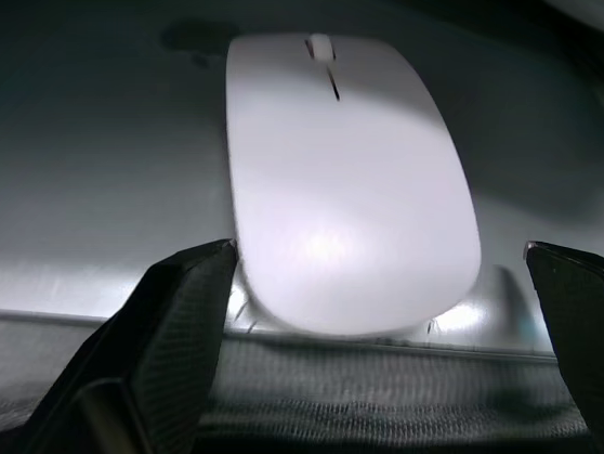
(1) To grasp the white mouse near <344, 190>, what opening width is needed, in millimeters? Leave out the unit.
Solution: 59
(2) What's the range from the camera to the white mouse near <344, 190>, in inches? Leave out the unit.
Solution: 4.0
